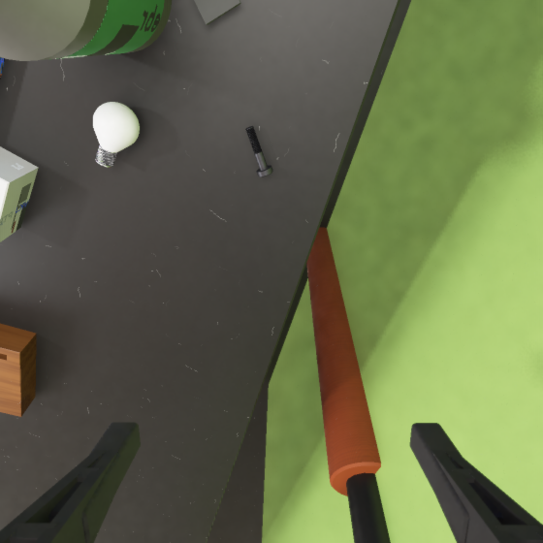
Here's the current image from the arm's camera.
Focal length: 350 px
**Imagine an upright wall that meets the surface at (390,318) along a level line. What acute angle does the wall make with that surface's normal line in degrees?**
90

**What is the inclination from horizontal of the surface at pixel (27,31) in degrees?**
54

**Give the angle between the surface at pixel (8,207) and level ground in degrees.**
90

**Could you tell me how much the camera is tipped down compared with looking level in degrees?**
56

